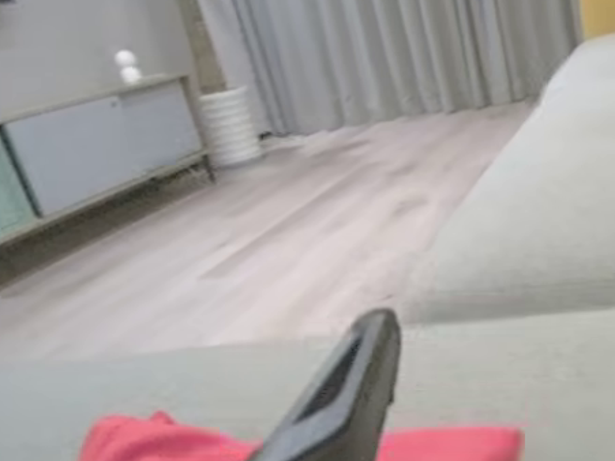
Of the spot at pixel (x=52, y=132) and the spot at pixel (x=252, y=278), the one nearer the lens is the spot at pixel (x=252, y=278).
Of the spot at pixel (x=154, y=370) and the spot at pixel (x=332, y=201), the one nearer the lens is the spot at pixel (x=154, y=370).
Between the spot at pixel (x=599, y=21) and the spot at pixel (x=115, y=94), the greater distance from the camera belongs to the spot at pixel (x=115, y=94).
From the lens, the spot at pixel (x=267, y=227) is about 2.38 meters away.
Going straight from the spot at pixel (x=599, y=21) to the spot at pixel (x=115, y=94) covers 1.87 meters.
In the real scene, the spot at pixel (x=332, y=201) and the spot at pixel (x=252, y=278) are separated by 0.66 meters, point to point.
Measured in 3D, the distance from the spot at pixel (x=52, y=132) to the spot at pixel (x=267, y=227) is 0.81 meters.
